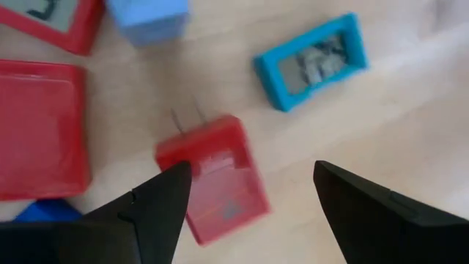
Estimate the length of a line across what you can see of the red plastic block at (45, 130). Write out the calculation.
True span ≈ 6.0 cm
Endpoints: (45, 63), (45, 197)
Apparent span = 197 - 63 = 134 px
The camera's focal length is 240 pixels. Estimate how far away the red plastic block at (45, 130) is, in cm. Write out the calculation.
Depth = focal length * true span / apparent span = 240 * 6.0 / 134 = 10.7 cm
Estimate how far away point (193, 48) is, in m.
0.127
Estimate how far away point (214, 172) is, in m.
0.115
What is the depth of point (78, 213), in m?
0.127
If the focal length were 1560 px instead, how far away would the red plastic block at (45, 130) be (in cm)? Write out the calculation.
Depth = focal length * true span / apparent span = 1560 * 6.0 / 134 = 69.9 cm
